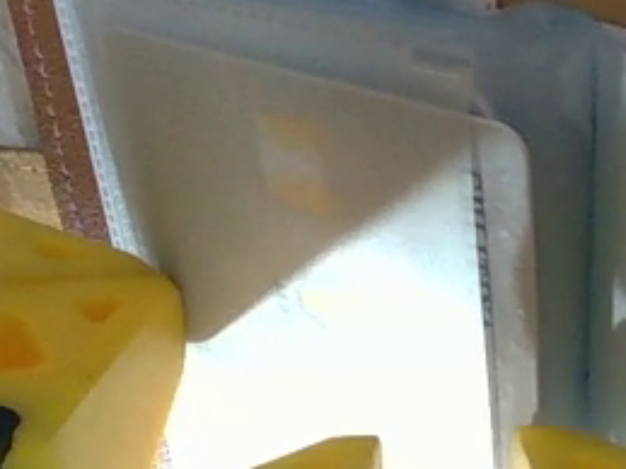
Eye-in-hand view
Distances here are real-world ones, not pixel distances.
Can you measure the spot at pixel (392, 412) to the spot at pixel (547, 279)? ~0.029 m
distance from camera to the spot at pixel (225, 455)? 0.135 m or so.
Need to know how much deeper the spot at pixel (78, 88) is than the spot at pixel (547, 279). 0.038 m behind.
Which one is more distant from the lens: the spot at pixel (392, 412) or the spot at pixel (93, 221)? The spot at pixel (93, 221) is the more distant one.
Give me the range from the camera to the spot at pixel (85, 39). About 0.112 m from the camera.
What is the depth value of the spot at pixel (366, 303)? The spot at pixel (366, 303) sits about 0.097 m away.
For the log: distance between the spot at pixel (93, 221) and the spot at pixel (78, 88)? Around 0.023 m, point to point.
